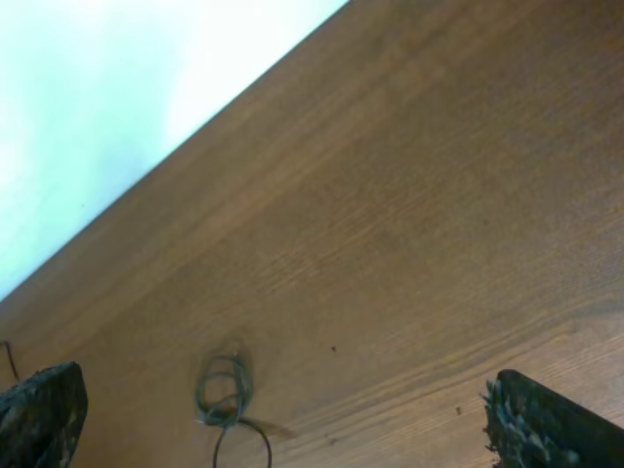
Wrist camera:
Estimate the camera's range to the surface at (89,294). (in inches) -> Roughly 24.3 in from the viewpoint.
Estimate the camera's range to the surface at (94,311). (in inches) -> Roughly 24.1 in from the viewpoint.
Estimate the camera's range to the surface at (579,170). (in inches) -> Roughly 15.5 in from the viewpoint.
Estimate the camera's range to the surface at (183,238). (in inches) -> Roughly 22.0 in from the viewpoint.
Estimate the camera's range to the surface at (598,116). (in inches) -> Roughly 15.4 in from the viewpoint.
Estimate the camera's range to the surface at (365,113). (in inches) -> Roughly 18.8 in from the viewpoint.
